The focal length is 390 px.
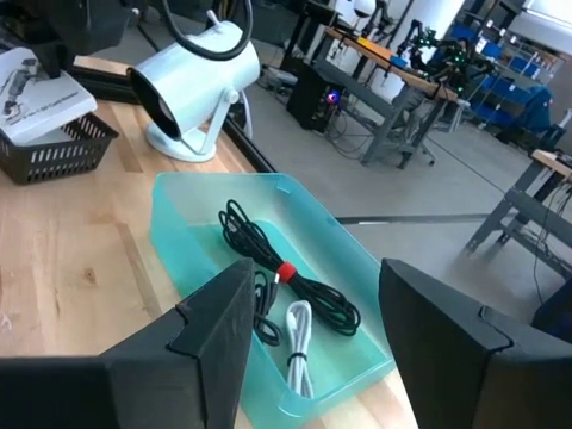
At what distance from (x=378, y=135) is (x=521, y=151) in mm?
2818

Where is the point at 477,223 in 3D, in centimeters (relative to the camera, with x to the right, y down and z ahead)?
(165.7, 7.8, 334.7)

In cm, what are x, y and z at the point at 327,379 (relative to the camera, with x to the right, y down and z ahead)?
(3.6, 14.6, 34.3)

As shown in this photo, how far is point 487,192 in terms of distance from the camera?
421.0 cm

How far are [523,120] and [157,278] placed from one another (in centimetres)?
542.5

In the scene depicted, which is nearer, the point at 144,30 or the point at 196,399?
the point at 196,399

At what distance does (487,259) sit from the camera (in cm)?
285.3

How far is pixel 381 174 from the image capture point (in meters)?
3.32

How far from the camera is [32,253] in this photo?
0.32 m

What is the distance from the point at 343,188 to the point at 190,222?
2437 millimetres

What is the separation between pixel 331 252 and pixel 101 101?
16.34 inches

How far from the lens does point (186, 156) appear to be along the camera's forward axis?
0.55 m

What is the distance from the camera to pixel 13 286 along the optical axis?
11.51 inches

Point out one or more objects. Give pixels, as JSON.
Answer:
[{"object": "silvery-white cord", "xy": [299, 346]}, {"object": "thin black cable", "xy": [265, 257]}]

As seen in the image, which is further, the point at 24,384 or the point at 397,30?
the point at 397,30

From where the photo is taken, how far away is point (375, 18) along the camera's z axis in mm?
3489

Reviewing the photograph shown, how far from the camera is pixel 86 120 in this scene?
0.44 metres

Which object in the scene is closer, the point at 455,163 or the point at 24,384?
the point at 24,384
